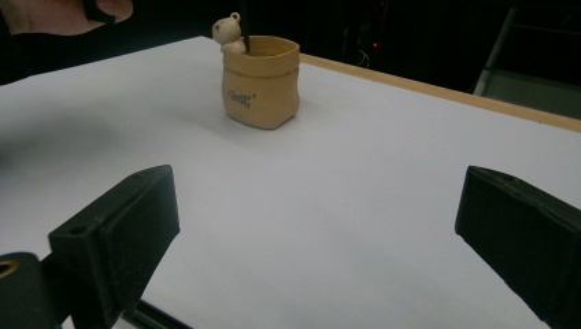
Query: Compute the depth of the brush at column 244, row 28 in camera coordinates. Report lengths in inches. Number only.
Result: 11.5
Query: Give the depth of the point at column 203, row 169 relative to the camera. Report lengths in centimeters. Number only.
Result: 26.2
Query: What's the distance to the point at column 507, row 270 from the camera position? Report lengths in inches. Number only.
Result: 3.0
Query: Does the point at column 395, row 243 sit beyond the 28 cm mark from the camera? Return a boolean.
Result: false
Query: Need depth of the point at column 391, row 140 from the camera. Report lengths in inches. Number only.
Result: 11.8
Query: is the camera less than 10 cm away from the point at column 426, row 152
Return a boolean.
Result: false
